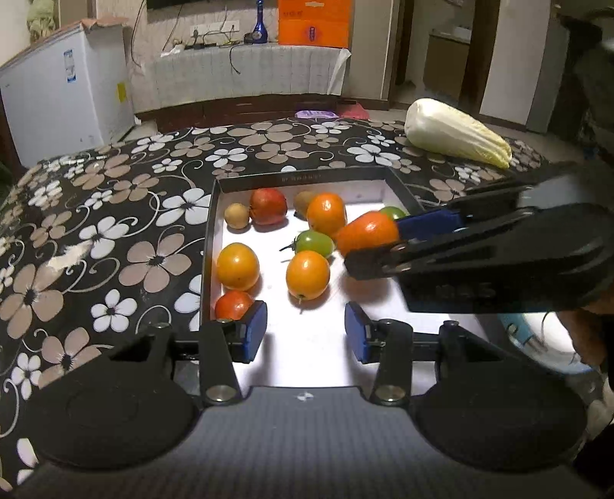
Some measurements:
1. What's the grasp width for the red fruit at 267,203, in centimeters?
3.2 cm
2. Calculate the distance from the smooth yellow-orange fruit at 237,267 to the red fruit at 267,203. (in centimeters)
Roughly 7.5 cm.
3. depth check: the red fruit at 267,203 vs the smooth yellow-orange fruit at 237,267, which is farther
The red fruit is the farther one.
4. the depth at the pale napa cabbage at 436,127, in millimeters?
Approximately 369 mm.
